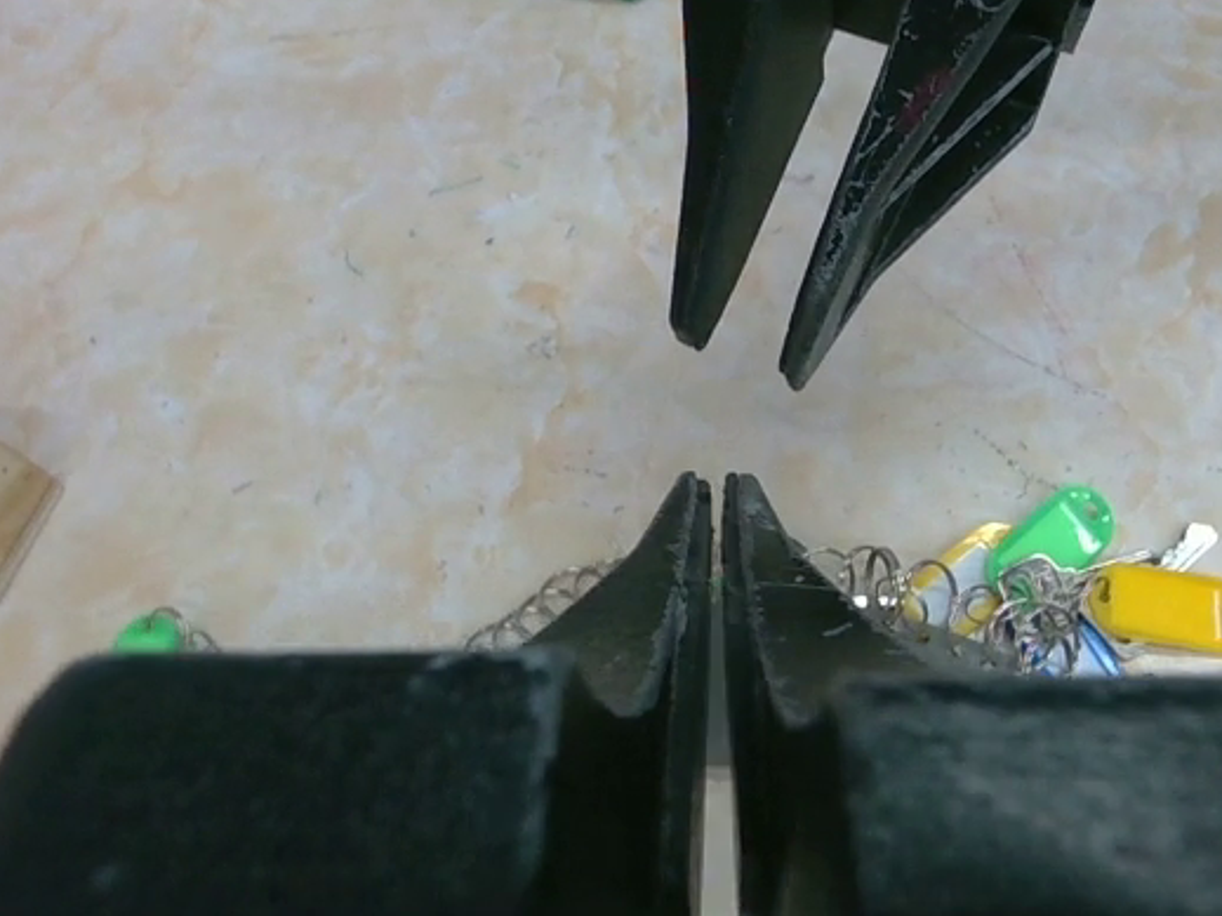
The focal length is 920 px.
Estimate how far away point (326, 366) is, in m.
0.353
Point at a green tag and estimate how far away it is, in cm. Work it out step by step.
Location: (154, 632)
Endpoints: (121, 632), (184, 632)
Span in the image = 184 - 121 = 63 px
Actual span ≈ 2.0 cm
Distance = focal length × actual span / span in the image = 920 × 2.0 / 63 = 29.2 cm
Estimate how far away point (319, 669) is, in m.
0.034
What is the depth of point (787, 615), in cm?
8.9
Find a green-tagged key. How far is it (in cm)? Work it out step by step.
Location: (1070, 526)
Endpoints: (1025, 519), (1075, 569)
Span in the image = √((1075 - 1025)² + (569 - 519)²) = 71 px
Actual span ≈ 2.1 cm
Distance = focal length × actual span / span in the image = 920 × 2.1 / 71 = 27.2 cm
